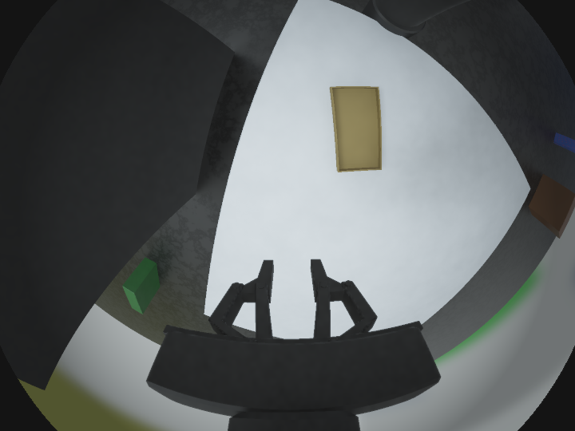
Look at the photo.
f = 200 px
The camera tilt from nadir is 29 deg.
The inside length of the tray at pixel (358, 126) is 12.2 cm.
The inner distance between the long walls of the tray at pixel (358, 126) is 6.6 cm.
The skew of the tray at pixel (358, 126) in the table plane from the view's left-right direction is 82 deg.
